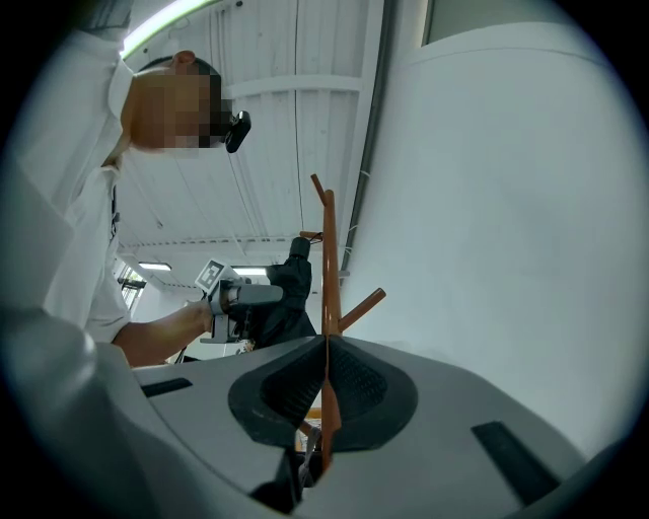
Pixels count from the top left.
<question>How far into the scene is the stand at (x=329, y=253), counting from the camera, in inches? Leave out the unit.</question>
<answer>12.5</answer>
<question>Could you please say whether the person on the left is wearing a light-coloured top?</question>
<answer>Yes, they are</answer>
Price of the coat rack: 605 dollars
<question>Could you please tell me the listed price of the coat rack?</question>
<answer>605 dollars</answer>
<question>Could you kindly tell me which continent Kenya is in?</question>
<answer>Africa</answer>
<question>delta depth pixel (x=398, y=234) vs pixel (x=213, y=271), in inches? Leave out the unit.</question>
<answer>24.9</answer>
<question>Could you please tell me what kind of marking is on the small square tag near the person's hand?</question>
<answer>A black-and-white square marker</answer>
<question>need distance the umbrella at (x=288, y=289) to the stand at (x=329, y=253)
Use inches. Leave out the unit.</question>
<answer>4.5</answer>
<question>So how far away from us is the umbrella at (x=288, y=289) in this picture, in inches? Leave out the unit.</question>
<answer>9.8</answer>
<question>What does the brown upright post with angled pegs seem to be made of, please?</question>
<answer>Wood</answer>
